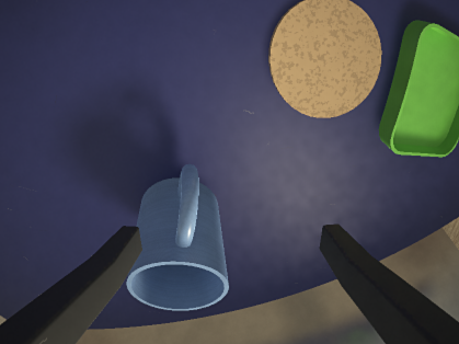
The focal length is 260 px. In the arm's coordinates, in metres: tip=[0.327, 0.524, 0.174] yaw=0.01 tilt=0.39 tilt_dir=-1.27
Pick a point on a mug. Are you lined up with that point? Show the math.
Mug: at (168, 249)
Going straight down, the gripper lands at: (212, 124)
Offset right in the image ≈ -0.033 m
Offset up in the image ≈ -0.044 m
Image right, in the arm's axes = (cos(yaw), sin(yaw)) = (cos(0.01), sin(0.01)) = (1.000, 0.010)
Image up, in the arm's axes = (-sin(yaw), cos(yaw)) = (-0.010, 1.000)
Move = offset right × image right + offset up × image up = -0.033 × (1.000, 0.010) + (-0.044) × (-0.010, 1.000) = (-0.033, -0.044) m
Target = tip + move = (0.327, 0.524) + (-0.033, -0.044) = (0.294, 0.480) m
Length of the move = √((-0.033)² + (-0.044)²) = 0.055 m
Lined up (within 0.02 m)? 0.055 ≥ 0.02, so no
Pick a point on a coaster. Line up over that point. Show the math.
Coaster: at (324, 56)
Going straight down, the gripper lands at: (212, 124)
Offset right in the image ≈ 0.079 m
Offset up in the image ≈ 0.050 m
Image right, in the arm's axes = (cos(yaw), sin(yaw)) = (cos(0.01), sin(0.01)) = (1.000, 0.010)
Image up, in the arm's axes = (-sin(yaw), cos(yaw)) = (-0.010, 1.000)
Move = offset right × image right + offset up × image up = 0.079 × (1.000, 0.010) + 0.050 × (-0.010, 1.000) = (0.079, 0.051) m
Target = tip + move = (0.327, 0.524) + (0.079, 0.051) = (0.406, 0.575) m
Length of the move = √(0.079² + 0.051²) = 0.094 m
Lined up already (within 0.02 m)? 0.094 ≥ 0.02, so no
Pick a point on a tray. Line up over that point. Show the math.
Tray: at (429, 91)
Going straight down, the gripper lands at: (212, 124)
Offset right in the image ≈ 0.199 m
Offset up in the image ≈ 0.031 m
Image right, in the arm's axes = (cos(yaw), sin(yaw)) = (cos(0.01), sin(0.01)) = (1.000, 0.010)
Image up, in the arm's axes = (-sin(yaw), cos(yaw)) = (-0.010, 1.000)
Move = offset right × image right + offset up × image up = 0.199 × (1.000, 0.010) + 0.031 × (-0.010, 1.000) = (0.199, 0.033) m
Target = tip + move = (0.327, 0.524) + (0.199, 0.033) = (0.526, 0.557) m
Length of the move = √(0.199² + 0.033²) = 0.202 m
Lined up already (within 0.02 m)? 0.202 ≥ 0.02, so no
